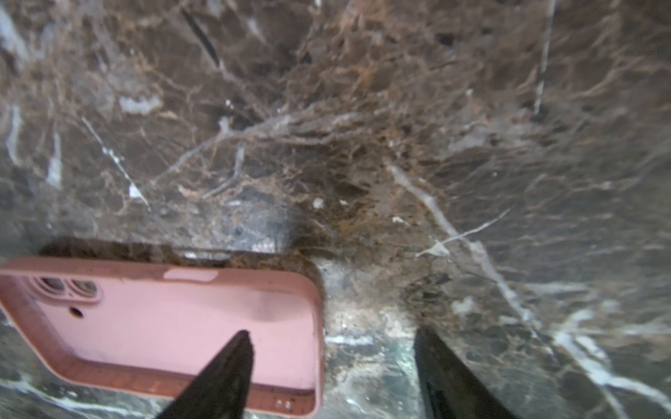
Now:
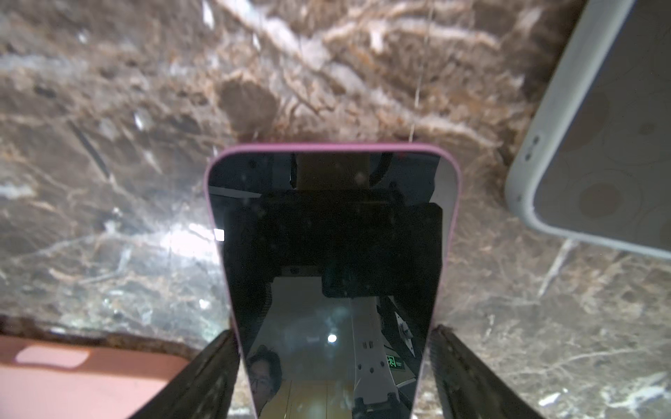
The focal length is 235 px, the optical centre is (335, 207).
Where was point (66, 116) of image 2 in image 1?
[179, 4]
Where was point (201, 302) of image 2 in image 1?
[315, 201]
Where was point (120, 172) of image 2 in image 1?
[228, 55]
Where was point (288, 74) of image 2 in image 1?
out of view
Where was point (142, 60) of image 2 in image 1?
out of view
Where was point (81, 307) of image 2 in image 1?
[206, 225]
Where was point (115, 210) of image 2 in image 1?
[227, 102]
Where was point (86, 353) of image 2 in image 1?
[216, 272]
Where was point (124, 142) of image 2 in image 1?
[229, 16]
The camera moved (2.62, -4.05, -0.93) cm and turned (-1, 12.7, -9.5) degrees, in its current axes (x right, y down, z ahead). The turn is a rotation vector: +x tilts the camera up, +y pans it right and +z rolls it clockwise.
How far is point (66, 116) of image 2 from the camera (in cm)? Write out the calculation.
Same point in image 1: (179, 4)
Lens distortion: small, but non-square pixels can throw off triangulation
Depth ≈ 6.5 cm
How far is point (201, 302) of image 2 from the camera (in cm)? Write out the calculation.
Same point in image 1: (315, 201)
Lens distortion: small
Corrected for the turn = (315, 201) rotated by (1, -12.7, 9.5) degrees = (263, 189)
Shift in y = 189 − 302 = -113 px
Pixels from centre = 189 − 207 = -18 px
Depth = (focal length × move down − pixels from centre × move ahead) ÷ shift = (235 × (-4.05) − (-18) × (-0.93)) ÷ (-113) = (-951.75 − 16.74) ÷ (-113) = -968.49 ÷ (-113) = 8.6 cm
